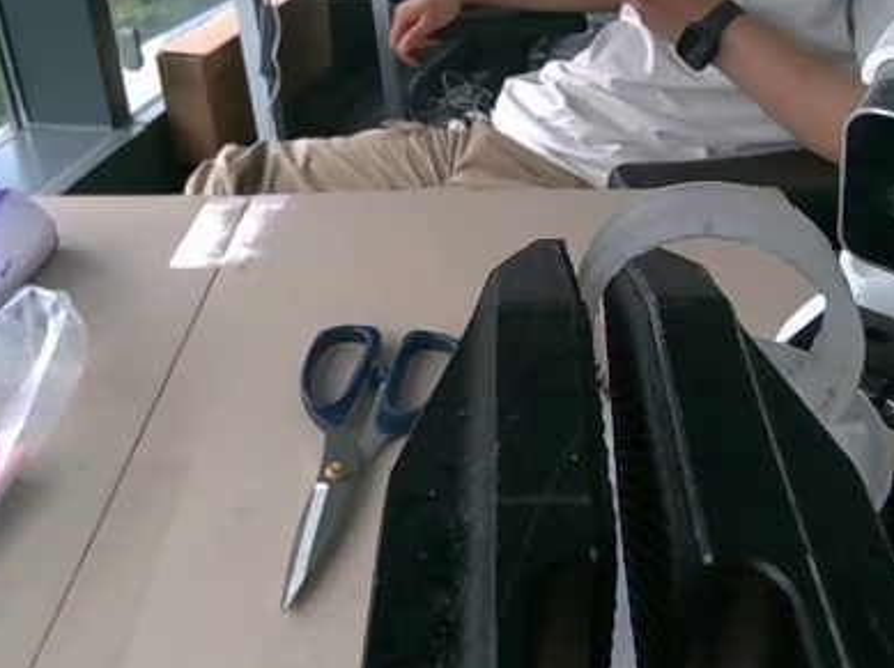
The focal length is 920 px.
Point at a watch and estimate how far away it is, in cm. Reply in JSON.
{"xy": [697, 47], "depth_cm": 85.7}
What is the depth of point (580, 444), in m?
0.06
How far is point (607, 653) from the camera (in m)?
0.06
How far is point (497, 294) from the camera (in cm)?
8.2
